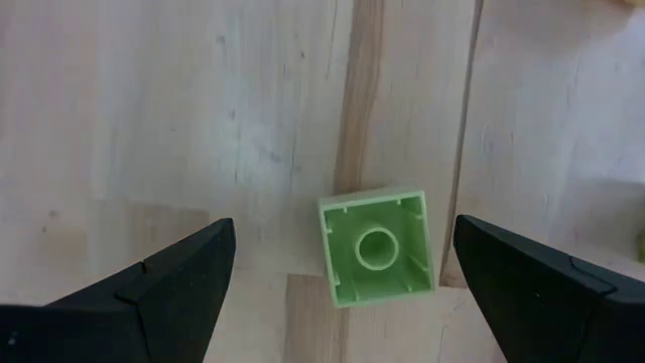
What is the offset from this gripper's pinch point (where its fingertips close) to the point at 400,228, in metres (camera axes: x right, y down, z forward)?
(0.014, -0.003, -0.007)

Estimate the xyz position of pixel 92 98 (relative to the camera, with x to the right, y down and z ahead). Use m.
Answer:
(-0.081, -0.028, 0.115)

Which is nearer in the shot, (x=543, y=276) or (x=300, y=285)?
(x=543, y=276)

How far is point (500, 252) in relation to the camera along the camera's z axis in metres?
0.08

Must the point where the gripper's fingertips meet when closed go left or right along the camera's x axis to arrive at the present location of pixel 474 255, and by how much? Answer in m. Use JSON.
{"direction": "right", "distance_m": 0.034}

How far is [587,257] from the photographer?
0.409ft

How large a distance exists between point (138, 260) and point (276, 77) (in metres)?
0.08

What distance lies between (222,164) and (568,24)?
0.14 m

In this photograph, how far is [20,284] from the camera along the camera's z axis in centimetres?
11.8

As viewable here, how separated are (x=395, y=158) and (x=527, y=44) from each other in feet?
0.21

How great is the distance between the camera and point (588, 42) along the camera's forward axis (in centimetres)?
11.9

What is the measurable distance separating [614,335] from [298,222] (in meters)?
0.09

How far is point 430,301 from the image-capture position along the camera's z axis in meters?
0.12

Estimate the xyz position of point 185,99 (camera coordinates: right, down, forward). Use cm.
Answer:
(-4.8, -2.8, 11.6)

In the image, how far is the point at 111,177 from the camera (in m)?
0.12

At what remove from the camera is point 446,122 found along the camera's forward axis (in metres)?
0.12

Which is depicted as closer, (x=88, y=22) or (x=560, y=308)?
(x=560, y=308)

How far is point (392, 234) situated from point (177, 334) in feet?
0.21

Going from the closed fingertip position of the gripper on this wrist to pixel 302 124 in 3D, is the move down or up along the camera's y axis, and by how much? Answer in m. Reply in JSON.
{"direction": "up", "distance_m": 0.038}

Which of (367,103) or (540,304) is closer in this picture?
(540,304)

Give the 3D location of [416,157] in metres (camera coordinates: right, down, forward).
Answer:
(0.035, -0.008, 0.120)

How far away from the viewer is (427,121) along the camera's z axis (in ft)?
0.39

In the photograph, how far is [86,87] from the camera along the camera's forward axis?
0.376ft

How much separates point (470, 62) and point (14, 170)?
6.61 inches

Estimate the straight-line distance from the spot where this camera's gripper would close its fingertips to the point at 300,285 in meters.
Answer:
0.03
